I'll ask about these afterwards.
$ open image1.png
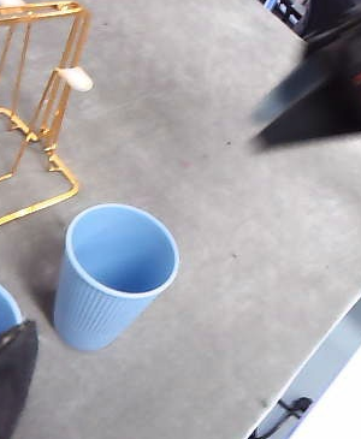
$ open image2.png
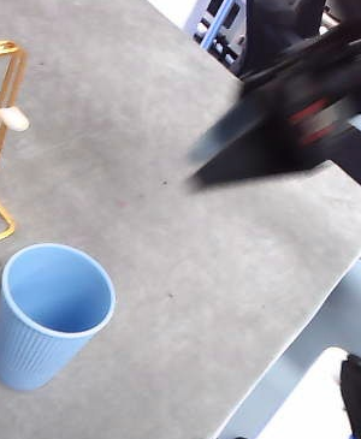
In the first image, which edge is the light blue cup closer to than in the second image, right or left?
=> right
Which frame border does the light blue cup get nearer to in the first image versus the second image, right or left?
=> right
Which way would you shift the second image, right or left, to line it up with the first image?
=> right
